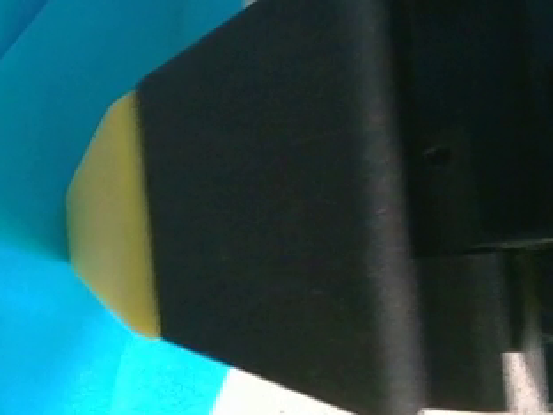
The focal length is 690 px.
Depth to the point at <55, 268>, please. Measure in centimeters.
The point at <55, 268> sits about 13.4 cm away.
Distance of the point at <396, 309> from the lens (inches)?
It's 3.3 in away.
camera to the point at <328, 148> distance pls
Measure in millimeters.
Its depth is about 86 mm.
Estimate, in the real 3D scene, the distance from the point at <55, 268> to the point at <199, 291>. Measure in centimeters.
Around 5.4 cm, point to point.
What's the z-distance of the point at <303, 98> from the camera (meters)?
Maybe 0.087 m.
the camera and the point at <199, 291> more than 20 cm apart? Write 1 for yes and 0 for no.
0
